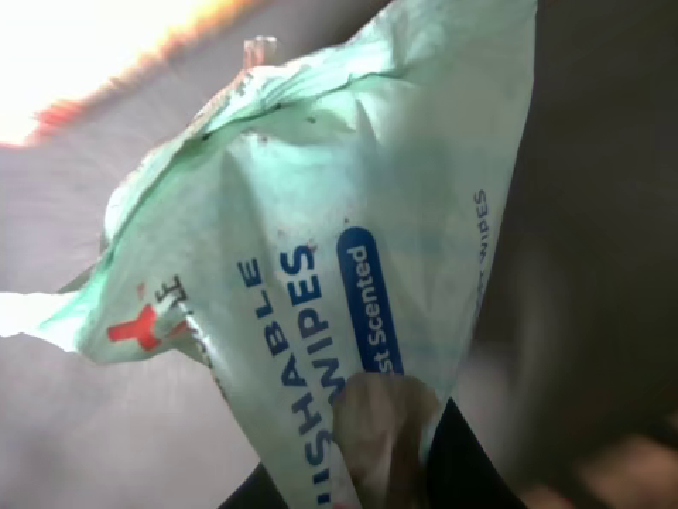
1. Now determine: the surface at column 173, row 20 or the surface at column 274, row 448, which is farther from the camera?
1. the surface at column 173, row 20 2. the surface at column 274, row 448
1
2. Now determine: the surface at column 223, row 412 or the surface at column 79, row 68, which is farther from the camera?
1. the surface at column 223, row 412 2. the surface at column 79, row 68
1
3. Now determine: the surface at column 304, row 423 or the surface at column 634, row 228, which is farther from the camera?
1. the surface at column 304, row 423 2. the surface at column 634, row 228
2
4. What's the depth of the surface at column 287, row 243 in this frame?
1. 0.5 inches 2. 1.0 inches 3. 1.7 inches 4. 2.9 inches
4
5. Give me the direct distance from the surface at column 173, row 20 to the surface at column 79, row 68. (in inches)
0.9 inches
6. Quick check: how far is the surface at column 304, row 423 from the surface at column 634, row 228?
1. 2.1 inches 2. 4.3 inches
2
